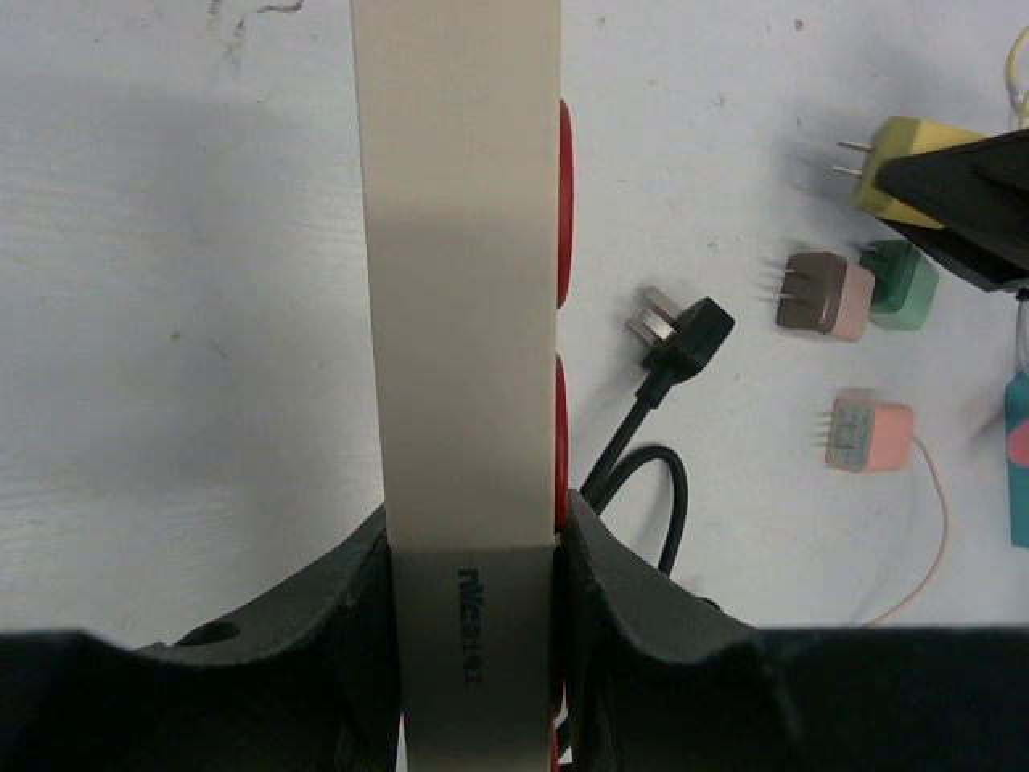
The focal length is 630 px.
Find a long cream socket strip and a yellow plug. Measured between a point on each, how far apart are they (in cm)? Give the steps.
Long cream socket strip: at (455, 73), depth ≈ 8.3 cm
Yellow plug: at (902, 137), depth ≈ 28.6 cm
Gap in the image plane ≈ 19.8 cm
Depth gap = 28.6 - 8.3 = 20.3 cm
Distance = √(gap in the image plane² + depth gap²) = √(19.8² + 20.3²) = 28.4 cm
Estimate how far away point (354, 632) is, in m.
0.080
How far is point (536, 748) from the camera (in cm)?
11.8
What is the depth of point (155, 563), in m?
0.199
